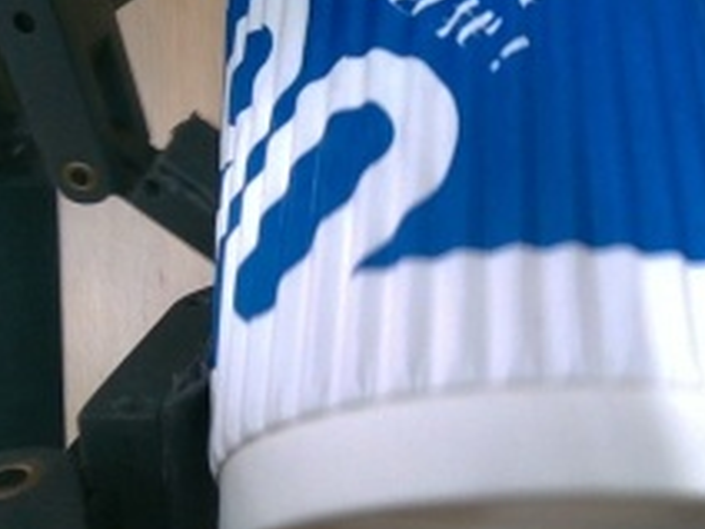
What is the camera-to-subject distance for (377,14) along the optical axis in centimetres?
6.3

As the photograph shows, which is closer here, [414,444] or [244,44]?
[414,444]

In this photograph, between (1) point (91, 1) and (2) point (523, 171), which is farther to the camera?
(1) point (91, 1)

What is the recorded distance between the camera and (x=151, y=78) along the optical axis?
0.725ft

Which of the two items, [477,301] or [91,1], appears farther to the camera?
[91,1]

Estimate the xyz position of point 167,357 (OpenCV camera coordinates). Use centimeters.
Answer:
(-1.9, 1.0, 7.7)

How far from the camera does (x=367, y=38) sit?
0.206ft

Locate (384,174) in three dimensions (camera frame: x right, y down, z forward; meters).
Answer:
(0.003, -0.007, 0.059)

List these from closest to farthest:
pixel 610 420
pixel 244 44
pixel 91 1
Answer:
1. pixel 610 420
2. pixel 244 44
3. pixel 91 1

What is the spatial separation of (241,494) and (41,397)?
20.3cm

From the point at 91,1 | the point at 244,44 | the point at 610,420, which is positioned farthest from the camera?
the point at 91,1

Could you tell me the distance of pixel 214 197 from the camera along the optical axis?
0.123 meters

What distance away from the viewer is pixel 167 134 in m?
0.216

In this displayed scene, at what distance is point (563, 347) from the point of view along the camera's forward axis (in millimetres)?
51

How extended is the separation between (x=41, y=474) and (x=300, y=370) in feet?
0.086

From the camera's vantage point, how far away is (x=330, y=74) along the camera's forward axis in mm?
64

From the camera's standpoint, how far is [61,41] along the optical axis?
106mm

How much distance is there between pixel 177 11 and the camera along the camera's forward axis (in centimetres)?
22.5

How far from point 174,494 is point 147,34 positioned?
0.186 meters

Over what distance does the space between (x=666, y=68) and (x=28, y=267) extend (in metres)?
0.248

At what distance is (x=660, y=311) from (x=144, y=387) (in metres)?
0.048

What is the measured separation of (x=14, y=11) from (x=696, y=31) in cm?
8.8

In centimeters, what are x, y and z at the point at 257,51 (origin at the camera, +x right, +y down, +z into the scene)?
(-0.9, -2.0, 7.1)
